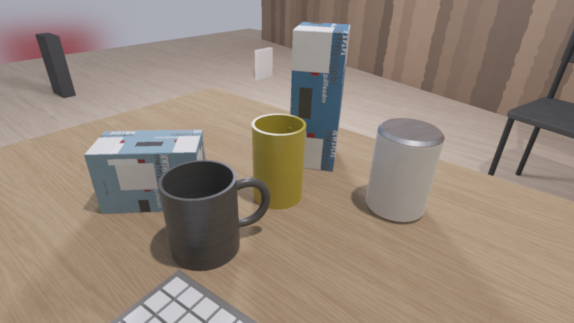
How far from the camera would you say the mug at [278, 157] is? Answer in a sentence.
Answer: It's 15.7 inches away.
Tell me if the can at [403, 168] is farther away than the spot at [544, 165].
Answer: No
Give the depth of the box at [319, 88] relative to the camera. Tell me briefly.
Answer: 18.2 inches or so.
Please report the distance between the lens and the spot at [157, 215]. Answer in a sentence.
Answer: I'd say 16.5 inches.
